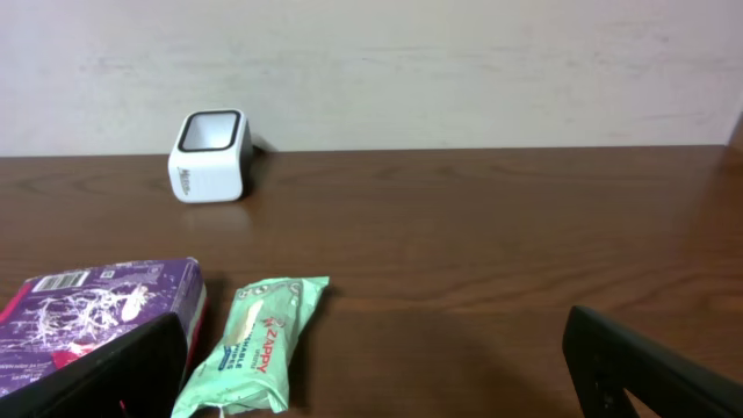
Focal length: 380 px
TCP correction for the pale teal soft pouch @ (x=238, y=382): Left: 78 mm; down: 117 mm
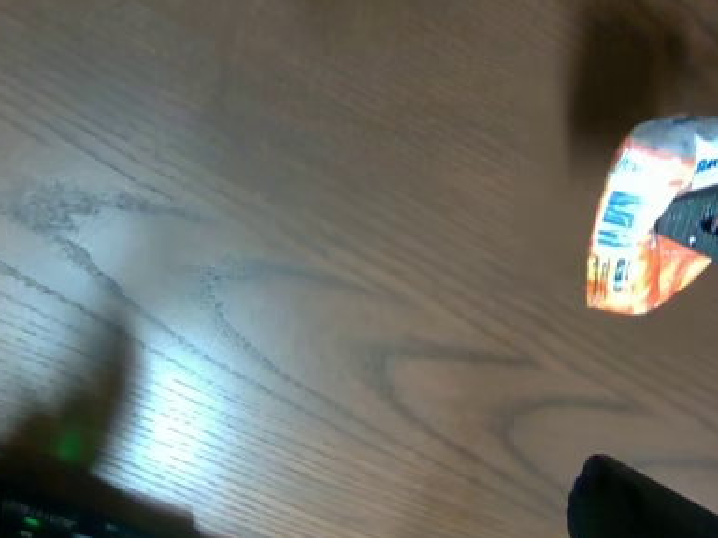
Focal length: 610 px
TCP correction for the packet @ (x=683, y=152): Right: 150 mm; up: 14 mm
